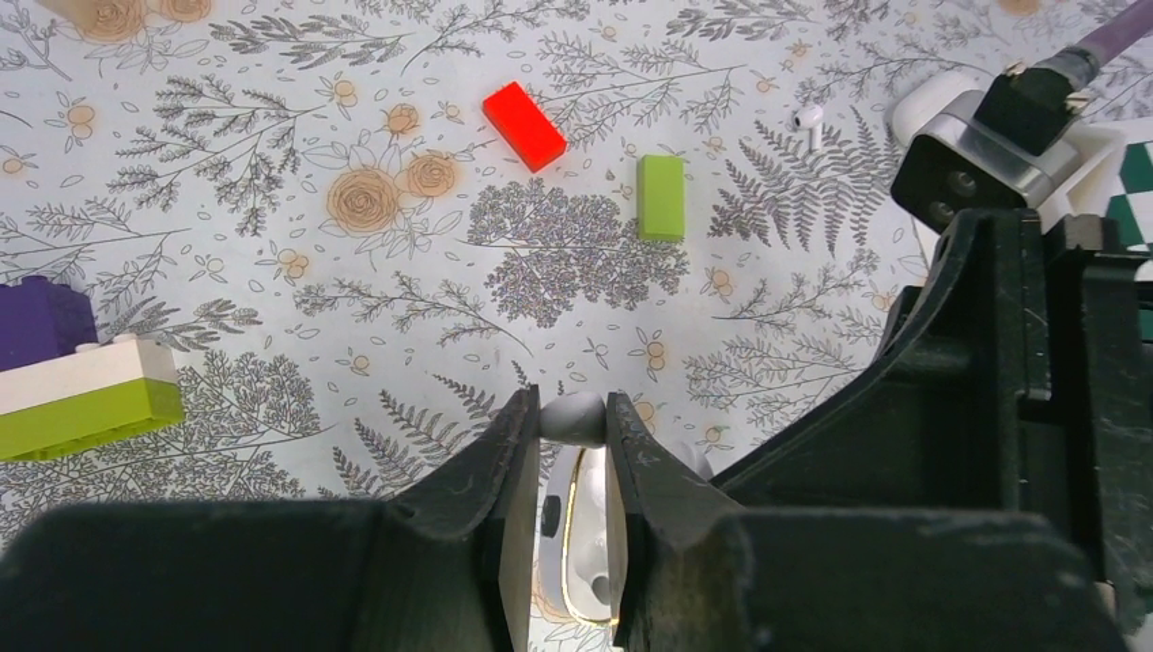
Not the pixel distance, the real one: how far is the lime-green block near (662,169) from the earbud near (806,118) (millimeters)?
My estimate is 108 mm.
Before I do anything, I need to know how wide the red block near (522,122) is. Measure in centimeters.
Something like 2.7 cm.
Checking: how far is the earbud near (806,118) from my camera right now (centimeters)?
37.5 cm from the camera.
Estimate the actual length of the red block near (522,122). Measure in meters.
Probably 0.052 m.
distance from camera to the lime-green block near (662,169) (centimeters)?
The depth is 34.9 cm.
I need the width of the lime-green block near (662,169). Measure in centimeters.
Around 2.8 cm, I'd say.
